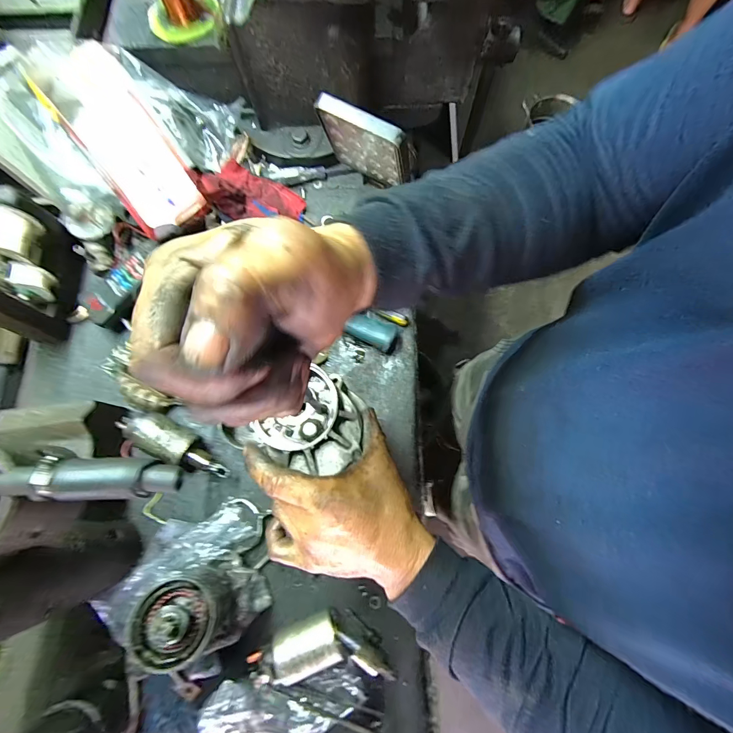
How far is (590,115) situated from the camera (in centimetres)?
23.3

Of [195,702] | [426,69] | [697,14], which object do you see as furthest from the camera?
[697,14]

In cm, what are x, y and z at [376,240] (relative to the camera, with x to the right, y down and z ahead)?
(0.5, -6.8, 19.2)

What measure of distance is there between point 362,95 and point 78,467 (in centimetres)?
60.4

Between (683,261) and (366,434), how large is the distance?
242mm

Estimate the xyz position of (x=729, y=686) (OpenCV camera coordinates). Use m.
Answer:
(0.141, 0.124, 0.139)

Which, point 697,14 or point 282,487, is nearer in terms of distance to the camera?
point 282,487

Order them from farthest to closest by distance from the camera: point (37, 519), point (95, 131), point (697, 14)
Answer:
point (697, 14) → point (95, 131) → point (37, 519)

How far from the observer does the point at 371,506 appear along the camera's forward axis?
280mm

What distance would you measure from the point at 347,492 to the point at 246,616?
0.982ft

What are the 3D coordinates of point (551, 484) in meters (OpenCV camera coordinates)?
(0.129, 0.082, 0.249)

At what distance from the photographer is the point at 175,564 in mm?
450

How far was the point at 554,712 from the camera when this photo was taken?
23.2cm

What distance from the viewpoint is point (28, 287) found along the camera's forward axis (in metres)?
0.466

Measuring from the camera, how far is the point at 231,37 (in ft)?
1.525

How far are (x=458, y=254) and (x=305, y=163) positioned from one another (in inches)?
18.92

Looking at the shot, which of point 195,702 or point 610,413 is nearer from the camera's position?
point 610,413

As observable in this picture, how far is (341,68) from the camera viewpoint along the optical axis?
49.8 centimetres

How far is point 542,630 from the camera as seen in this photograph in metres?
0.254

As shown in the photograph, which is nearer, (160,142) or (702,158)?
(702,158)

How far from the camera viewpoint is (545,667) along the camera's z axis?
241 millimetres

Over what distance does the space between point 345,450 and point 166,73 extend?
0.598 metres

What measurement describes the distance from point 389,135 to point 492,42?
1.046ft
